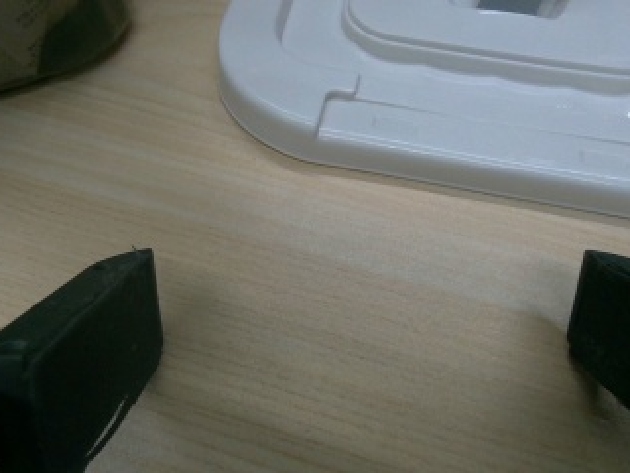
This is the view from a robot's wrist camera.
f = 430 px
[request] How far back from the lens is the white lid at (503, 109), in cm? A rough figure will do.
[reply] Approximately 12 centimetres
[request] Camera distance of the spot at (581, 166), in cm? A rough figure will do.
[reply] Approximately 11 centimetres
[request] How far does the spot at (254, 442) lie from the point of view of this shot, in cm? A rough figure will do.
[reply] Approximately 9 centimetres
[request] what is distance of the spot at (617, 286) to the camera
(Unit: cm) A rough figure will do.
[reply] Approximately 7 centimetres
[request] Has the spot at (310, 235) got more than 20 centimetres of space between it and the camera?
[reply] Nope
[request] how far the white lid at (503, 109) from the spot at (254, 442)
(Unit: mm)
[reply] Approximately 111 millimetres
